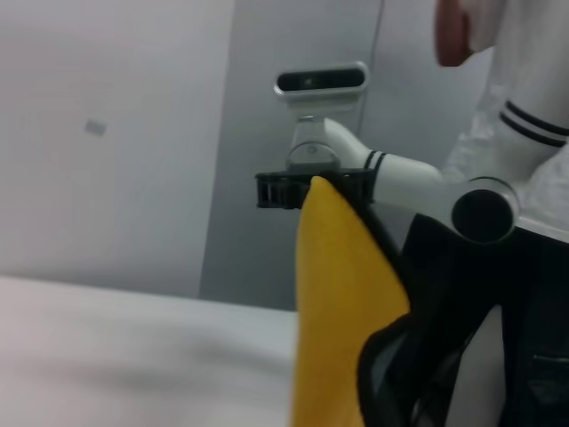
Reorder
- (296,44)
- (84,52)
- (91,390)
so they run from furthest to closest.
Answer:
(296,44) → (84,52) → (91,390)

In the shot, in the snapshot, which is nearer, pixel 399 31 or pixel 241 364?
pixel 241 364

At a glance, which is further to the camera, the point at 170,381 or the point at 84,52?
the point at 84,52

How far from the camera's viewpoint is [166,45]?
83.5cm

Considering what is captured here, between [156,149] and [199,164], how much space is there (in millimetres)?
74

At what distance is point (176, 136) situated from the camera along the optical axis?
2.896ft

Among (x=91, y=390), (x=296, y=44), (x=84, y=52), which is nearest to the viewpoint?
(x=91, y=390)

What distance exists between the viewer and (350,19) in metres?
1.32

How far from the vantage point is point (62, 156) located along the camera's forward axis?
2.764ft

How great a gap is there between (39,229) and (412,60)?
0.97 metres

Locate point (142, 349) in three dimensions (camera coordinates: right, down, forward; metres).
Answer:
(-0.180, 0.177, 0.724)

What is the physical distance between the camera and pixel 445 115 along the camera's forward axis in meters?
1.44

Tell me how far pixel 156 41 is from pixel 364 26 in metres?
0.67

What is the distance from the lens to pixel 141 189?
0.89 m

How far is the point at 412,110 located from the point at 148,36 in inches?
31.72

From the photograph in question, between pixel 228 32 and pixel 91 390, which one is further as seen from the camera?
pixel 228 32

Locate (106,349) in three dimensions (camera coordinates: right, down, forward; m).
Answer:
(-0.224, 0.173, 0.710)

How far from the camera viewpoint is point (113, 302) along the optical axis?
846 millimetres

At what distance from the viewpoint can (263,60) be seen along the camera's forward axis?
1.32m

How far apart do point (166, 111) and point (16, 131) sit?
22.1 cm

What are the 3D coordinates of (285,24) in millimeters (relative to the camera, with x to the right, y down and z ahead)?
(18, -461, 1308)

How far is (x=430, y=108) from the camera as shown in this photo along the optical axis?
1427 mm

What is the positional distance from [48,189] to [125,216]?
12.4 centimetres
